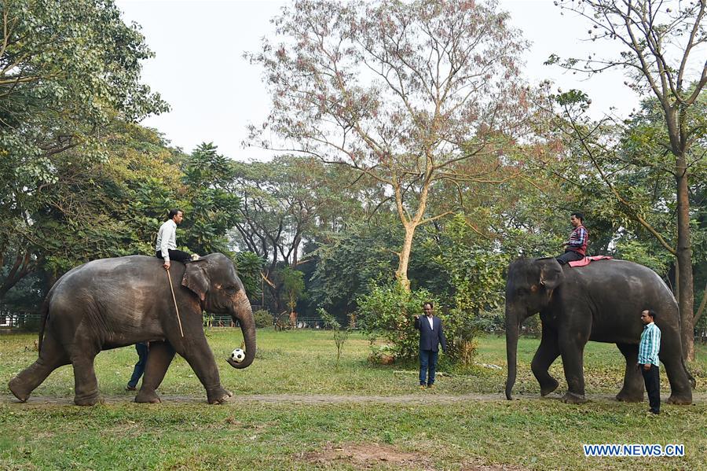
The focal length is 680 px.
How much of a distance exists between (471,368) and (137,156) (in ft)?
65.5

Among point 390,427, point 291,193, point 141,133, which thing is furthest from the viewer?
point 291,193

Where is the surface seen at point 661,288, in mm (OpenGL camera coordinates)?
(5257, -911, -11602)

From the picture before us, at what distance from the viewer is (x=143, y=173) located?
30.2 meters

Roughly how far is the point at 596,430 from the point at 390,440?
291 cm

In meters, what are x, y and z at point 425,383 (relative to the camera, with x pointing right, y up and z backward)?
(1.44, -2.95, -13.60)

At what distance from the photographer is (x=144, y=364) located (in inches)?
489

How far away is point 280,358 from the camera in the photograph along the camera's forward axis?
67.0 feet

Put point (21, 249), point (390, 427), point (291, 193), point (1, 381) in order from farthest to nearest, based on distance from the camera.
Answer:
point (291, 193), point (21, 249), point (1, 381), point (390, 427)

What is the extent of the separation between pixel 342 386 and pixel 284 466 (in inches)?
268

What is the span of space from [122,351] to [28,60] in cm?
913

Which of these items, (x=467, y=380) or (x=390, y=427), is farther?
(x=467, y=380)

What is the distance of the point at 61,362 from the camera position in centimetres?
1095

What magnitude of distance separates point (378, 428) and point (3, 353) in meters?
15.8

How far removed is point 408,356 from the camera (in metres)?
17.6

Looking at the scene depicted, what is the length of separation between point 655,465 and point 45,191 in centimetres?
2465

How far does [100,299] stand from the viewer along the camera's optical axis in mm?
10633

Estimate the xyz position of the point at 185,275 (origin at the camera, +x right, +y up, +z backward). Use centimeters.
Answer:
(-271, -65, -1100)

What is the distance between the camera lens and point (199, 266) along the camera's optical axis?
36.8 ft

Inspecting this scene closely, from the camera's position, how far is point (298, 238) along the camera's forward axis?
178 feet

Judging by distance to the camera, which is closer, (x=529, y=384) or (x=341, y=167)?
(x=529, y=384)

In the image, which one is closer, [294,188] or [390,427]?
[390,427]

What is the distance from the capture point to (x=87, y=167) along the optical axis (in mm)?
27172
